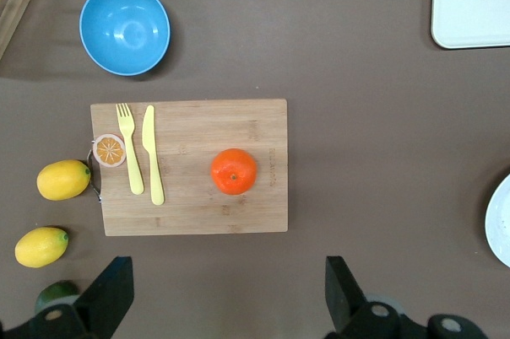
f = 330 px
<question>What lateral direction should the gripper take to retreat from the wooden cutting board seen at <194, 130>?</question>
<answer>right</answer>
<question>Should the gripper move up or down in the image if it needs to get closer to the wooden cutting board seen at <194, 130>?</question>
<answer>up</answer>
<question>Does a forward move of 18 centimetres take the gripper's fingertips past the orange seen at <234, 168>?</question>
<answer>nope</answer>
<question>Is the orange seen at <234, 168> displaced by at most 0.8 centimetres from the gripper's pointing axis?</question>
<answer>nope</answer>
